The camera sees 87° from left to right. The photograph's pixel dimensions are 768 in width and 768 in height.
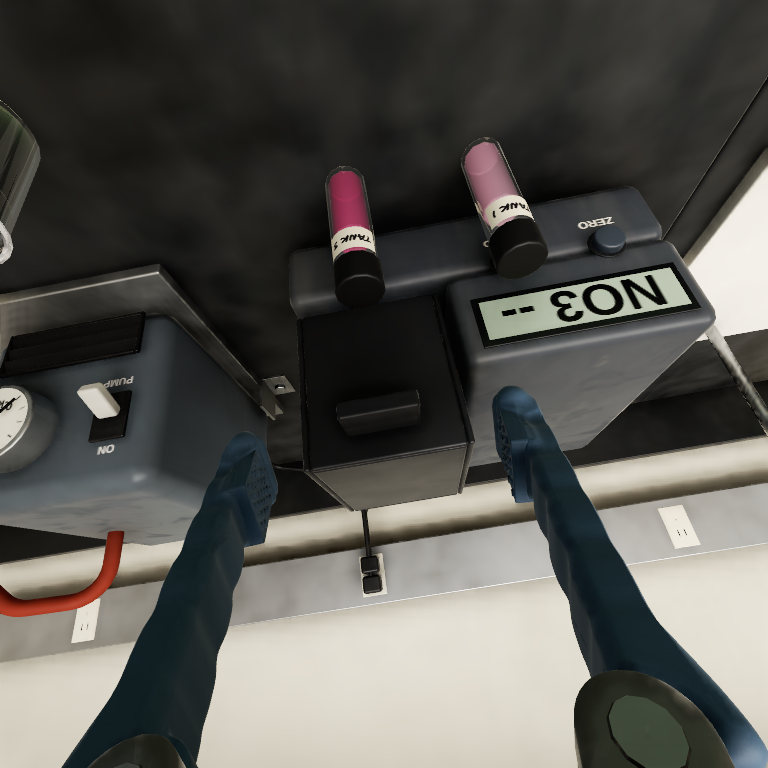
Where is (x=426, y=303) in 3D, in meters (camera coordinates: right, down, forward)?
(0.027, -0.051, 0.257)

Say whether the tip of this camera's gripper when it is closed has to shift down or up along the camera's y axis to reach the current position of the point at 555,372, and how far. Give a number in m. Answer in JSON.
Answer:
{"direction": "up", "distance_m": 0.033}

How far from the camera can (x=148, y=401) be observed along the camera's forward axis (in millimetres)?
274

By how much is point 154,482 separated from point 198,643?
197 millimetres

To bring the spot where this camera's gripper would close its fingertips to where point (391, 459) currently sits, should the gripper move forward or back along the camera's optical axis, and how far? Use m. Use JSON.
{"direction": "forward", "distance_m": 0.045}

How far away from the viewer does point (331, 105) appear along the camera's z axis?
0.695ft

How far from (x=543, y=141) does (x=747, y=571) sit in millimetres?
682

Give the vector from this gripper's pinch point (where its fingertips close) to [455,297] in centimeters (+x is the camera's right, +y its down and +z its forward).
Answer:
(4.4, -7.8, 6.9)

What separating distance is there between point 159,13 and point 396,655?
2.289ft

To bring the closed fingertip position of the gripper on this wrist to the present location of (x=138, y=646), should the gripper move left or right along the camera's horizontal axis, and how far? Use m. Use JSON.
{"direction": "left", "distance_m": 0.051}

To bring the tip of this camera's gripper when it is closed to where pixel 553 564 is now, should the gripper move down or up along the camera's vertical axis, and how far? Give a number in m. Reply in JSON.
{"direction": "down", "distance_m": 0.022}

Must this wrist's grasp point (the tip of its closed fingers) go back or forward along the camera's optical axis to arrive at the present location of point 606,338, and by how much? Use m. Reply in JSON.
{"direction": "forward", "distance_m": 0.046}

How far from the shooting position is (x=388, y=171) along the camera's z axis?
249mm

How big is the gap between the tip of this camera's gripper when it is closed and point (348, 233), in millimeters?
114

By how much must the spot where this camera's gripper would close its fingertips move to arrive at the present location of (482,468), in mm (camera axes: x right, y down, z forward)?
(164, 114, 496)

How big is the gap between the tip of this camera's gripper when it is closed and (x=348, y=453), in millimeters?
49

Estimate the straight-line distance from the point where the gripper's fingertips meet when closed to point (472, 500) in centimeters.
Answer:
54.2

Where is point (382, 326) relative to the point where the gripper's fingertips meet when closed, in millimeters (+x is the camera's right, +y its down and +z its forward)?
(0, -62, 78)

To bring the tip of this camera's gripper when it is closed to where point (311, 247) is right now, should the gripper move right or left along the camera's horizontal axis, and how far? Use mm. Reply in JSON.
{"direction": "left", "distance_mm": 49}

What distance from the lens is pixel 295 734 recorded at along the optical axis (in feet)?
1.834
